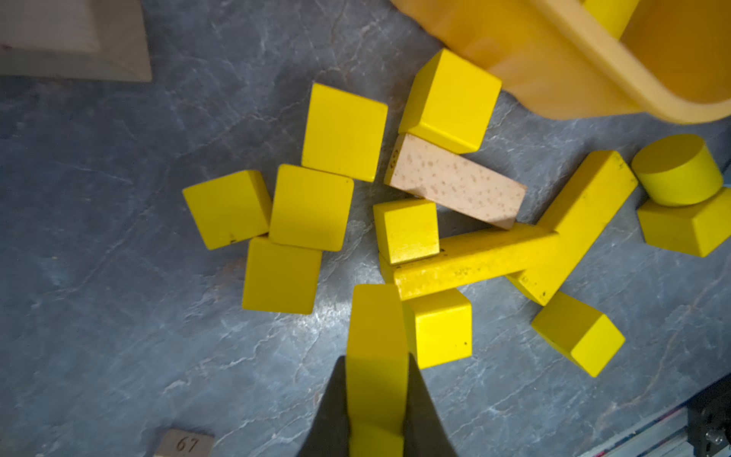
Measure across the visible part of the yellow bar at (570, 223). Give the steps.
Physical size ≈ 3.2 cm
Endpoints: (549, 207), (594, 241)
Size in the image = √((594 - 549)² + (241 - 207)²) = 56 px
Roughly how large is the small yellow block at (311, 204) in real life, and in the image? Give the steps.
Physical size ≈ 2.9 cm
Endpoints: (305, 247), (317, 170)
Size in the image = √((317 - 305)² + (247 - 170)²) = 78 px
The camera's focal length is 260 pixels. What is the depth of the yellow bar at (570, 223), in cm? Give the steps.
Distance = focal length · physical size / size in the image = 260 · 3.2 / 56 = 14.9 cm
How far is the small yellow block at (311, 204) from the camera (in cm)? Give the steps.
Distance = focal length · physical size / size in the image = 260 · 2.9 / 78 = 9.7 cm
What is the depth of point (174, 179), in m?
0.118
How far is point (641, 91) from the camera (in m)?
0.082
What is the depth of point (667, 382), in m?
0.221
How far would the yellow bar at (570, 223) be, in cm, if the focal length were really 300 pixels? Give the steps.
Distance = focal length · physical size / size in the image = 300 · 3.2 / 56 = 17.1 cm
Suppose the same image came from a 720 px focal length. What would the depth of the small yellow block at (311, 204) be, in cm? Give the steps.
Distance = focal length · physical size / size in the image = 720 · 2.9 / 78 = 26.8 cm
